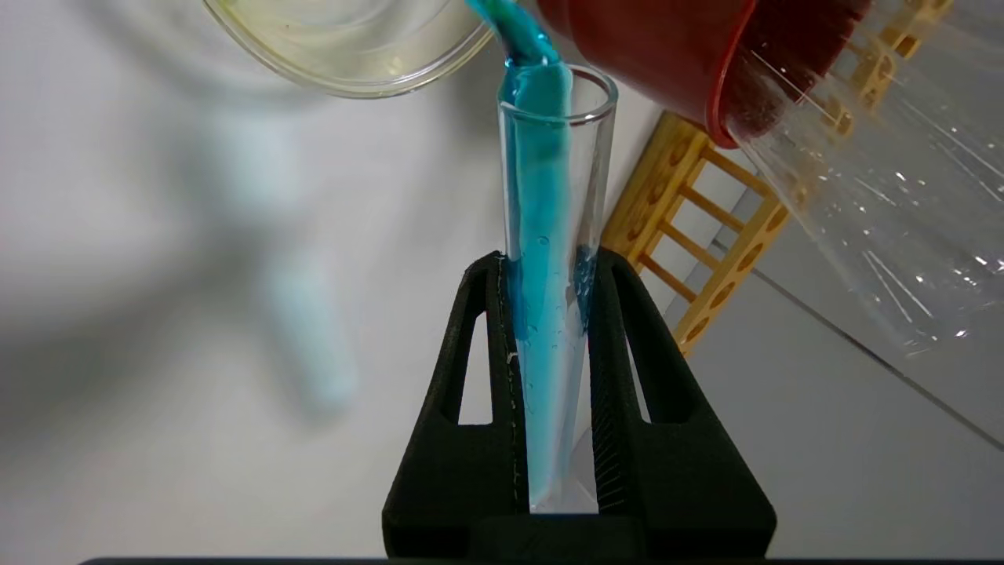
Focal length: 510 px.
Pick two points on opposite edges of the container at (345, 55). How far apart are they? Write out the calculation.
True span ≈ 6.0 cm
Edges: (245, 49), (480, 49)
Apparent span = 480 - 245 = 235 px
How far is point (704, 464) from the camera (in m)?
0.08
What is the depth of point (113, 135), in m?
0.13
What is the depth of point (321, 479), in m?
0.33
